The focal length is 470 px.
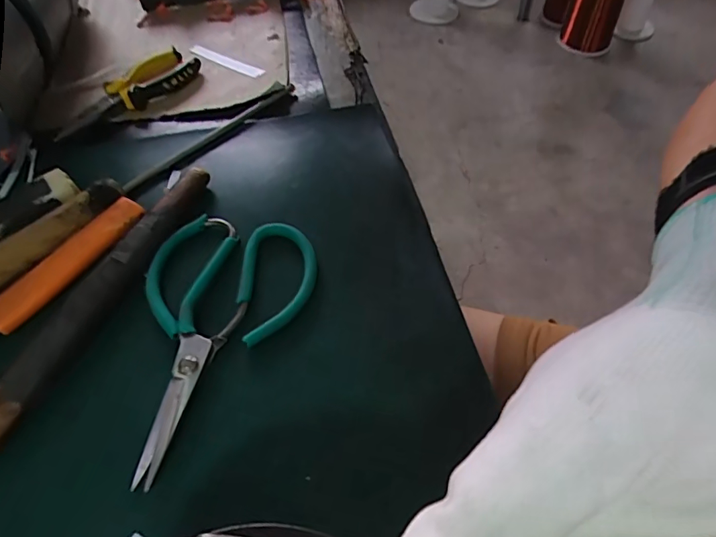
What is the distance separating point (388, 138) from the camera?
447mm

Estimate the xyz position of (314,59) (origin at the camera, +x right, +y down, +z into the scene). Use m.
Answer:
(-0.047, -0.235, 0.537)

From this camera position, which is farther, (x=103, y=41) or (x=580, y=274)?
(x=580, y=274)

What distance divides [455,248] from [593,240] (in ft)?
1.50

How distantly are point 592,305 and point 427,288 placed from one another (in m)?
1.16

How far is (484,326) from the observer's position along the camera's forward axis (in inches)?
21.98

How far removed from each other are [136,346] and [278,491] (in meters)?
0.13

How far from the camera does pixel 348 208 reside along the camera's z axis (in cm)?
37.7

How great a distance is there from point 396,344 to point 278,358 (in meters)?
0.07

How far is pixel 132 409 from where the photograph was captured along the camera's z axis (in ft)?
0.92

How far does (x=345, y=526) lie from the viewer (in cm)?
24.1

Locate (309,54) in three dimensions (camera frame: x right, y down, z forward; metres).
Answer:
(-0.054, -0.244, 0.544)

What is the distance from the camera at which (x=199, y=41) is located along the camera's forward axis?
56.8 centimetres

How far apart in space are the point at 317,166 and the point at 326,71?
16.8 cm

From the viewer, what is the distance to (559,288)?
4.385ft

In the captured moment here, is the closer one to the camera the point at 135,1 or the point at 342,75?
the point at 342,75

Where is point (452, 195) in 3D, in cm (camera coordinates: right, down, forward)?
(35.6, -27.2, 174.4)

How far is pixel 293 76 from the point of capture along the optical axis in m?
0.51

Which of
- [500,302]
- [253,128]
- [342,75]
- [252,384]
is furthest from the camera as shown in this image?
[500,302]

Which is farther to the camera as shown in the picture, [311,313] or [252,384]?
[311,313]

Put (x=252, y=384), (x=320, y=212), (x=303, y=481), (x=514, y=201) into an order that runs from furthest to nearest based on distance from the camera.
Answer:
1. (x=514, y=201)
2. (x=320, y=212)
3. (x=252, y=384)
4. (x=303, y=481)

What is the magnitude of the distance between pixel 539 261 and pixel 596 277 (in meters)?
0.17

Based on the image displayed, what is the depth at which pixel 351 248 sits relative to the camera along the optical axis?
34.8cm
